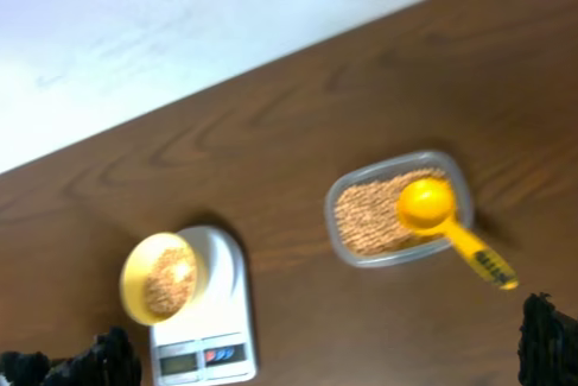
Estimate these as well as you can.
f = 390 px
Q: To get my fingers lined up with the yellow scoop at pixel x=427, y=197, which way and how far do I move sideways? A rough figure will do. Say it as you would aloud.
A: one hundred twenty-nine millimetres right
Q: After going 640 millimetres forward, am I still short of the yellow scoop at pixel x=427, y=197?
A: nope
